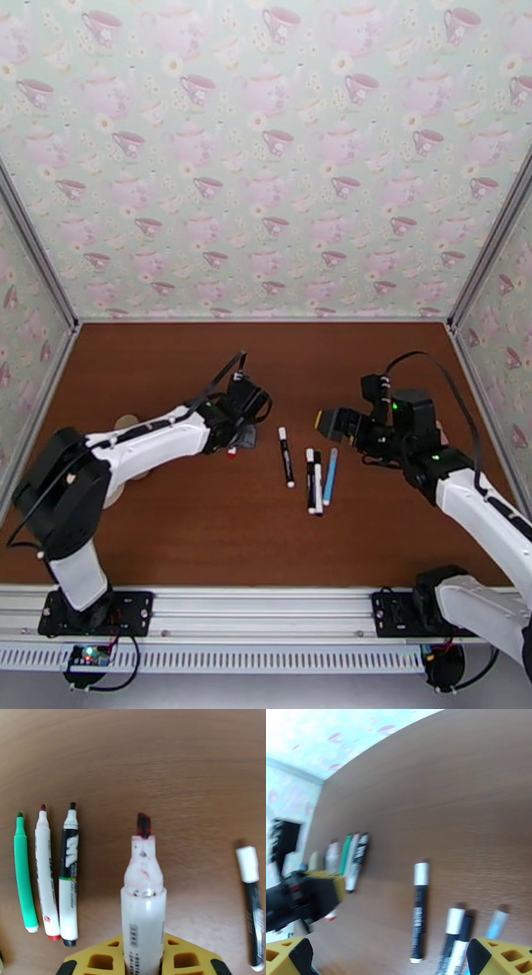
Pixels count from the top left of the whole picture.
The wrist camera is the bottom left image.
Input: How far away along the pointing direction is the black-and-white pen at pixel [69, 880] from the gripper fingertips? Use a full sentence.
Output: Along where the gripper points, the separation between its tips and the black-and-white pen at pixel [69, 880] is 2.3 inches.
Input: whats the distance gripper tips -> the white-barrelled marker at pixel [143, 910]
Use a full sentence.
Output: The separation between the fingertips and the white-barrelled marker at pixel [143, 910] measures 1.8 inches.
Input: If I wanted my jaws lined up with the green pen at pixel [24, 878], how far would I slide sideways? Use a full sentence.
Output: In the left-right direction, the green pen at pixel [24, 878] is displaced from the claw by 4.7 inches to the left.
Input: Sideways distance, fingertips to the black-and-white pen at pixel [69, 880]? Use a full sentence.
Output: Seen from the wrist camera, the black-and-white pen at pixel [69, 880] is offset from the fingertips by 2.6 inches to the left.
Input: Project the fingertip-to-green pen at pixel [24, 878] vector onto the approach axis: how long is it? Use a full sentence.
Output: The along-axis distance from the fingertips to the green pen at pixel [24, 878] works out to 2.4 inches.
